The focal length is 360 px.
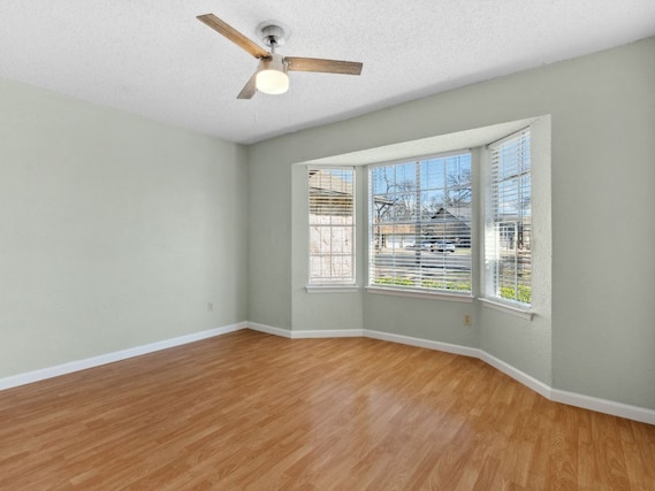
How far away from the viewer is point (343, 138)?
14.2 ft

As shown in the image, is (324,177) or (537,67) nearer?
(537,67)

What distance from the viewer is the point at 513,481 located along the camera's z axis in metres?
1.97

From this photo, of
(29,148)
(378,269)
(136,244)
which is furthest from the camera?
(378,269)

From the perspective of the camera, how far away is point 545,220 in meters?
3.05

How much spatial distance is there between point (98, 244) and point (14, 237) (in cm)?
71

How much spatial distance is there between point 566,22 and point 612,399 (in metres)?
2.72

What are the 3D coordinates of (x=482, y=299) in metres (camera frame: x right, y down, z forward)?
(1.67, 0.58, 3.91)

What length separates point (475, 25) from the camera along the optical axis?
2.46m

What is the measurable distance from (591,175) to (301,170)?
318 centimetres

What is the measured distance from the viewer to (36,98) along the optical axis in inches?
128

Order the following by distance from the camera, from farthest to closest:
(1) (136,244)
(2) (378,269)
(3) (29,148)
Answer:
(2) (378,269) > (1) (136,244) > (3) (29,148)

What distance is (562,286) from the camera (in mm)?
2931

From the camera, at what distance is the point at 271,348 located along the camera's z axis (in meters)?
4.29

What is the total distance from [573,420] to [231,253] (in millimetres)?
4190

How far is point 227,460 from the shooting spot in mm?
2098

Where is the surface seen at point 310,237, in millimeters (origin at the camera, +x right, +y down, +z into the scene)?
(-245, -111, 4900)

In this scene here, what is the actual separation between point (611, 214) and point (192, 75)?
3.55 m

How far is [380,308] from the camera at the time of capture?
185 inches

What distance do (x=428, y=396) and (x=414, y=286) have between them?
166cm

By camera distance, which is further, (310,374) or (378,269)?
(378,269)

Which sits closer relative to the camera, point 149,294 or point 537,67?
point 537,67

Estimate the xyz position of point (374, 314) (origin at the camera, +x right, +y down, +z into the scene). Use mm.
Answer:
(619, 916, 4741)
